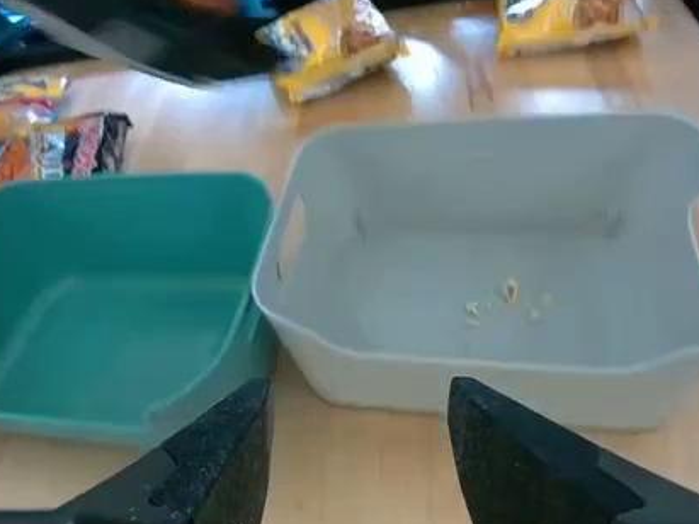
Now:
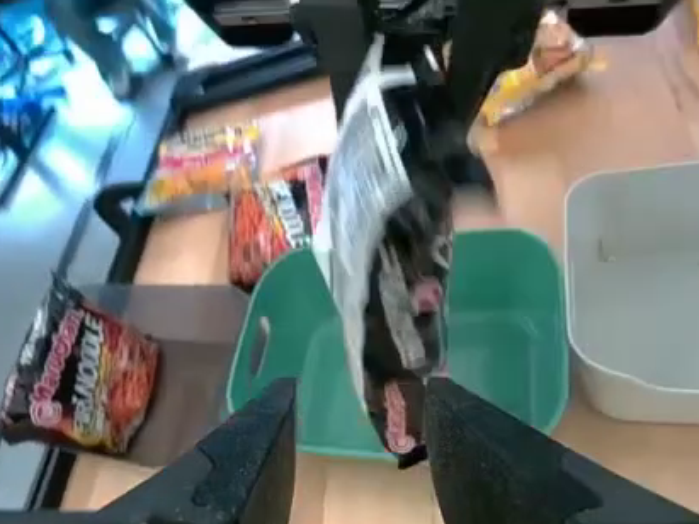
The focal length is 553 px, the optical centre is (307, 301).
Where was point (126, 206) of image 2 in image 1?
out of view
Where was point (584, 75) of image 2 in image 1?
[391, 67]
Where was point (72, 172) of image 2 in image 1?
out of view
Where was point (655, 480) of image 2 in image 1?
[355, 471]
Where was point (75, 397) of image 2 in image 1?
out of view
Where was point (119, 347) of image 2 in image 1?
out of view
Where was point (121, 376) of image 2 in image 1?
out of view
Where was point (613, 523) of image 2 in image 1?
on the gripper
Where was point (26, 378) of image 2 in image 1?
out of view
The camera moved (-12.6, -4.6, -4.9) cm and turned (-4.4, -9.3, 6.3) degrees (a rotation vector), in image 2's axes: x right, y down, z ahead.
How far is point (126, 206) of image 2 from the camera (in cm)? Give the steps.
Match in image 1: out of view, so can't triangulate
Estimated depth ≈ 64.7 cm
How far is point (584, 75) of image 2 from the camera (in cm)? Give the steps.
Match in image 1: (391, 67)
Lens distortion: small
Without the rotation = (391, 67) rotated by (4.4, 9.3, -6.3) degrees = (460, -8)
Disparity in x = 460 - 584 = -124 px
Pixels from centre = 460 - 307 = 153 px
Depth = (focal length × move right - pixels from centre × move ahead) / disparity = (553 × (-12.6) - 153 × (-4.9)) / (-124) = (-6967.8 - (-749.7)) / (-124) = -6218.1 / (-124) = 50.1 cm
